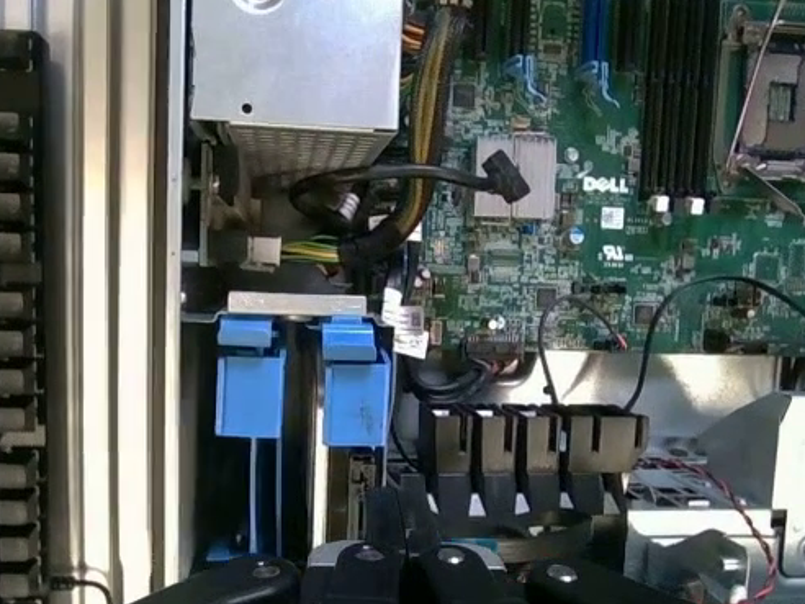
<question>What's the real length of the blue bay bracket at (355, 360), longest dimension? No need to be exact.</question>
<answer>Roughly 4 centimetres at its longest.</answer>
